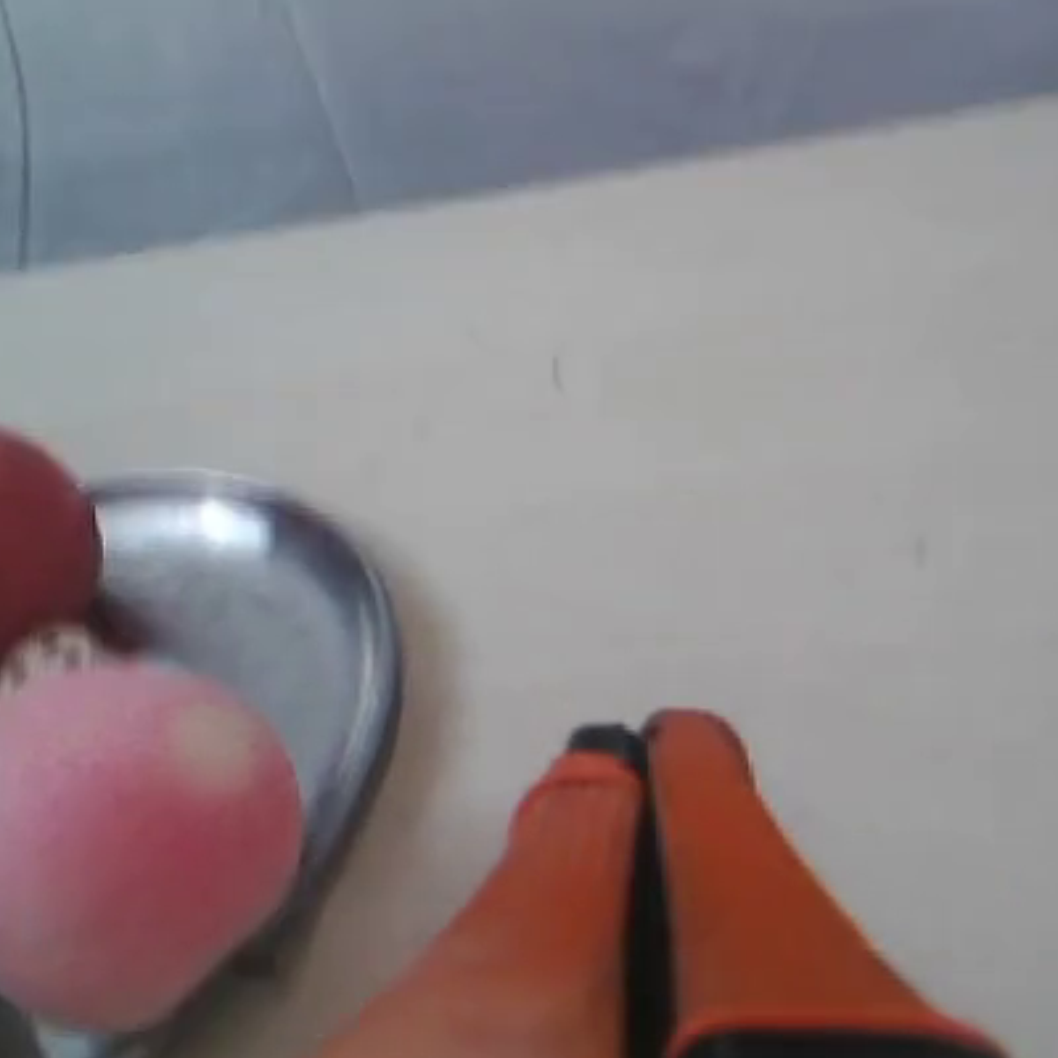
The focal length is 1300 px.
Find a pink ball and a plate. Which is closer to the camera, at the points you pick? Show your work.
Pink ball: pixel (130, 805), depth: about 27.2 cm
Plate: pixel (236, 585), depth: about 44.7 cm
Compare the depths: 27.2 < 44.7
Answer: pink ball
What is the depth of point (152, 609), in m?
0.445
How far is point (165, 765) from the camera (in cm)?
27.9
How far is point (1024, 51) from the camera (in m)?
0.714
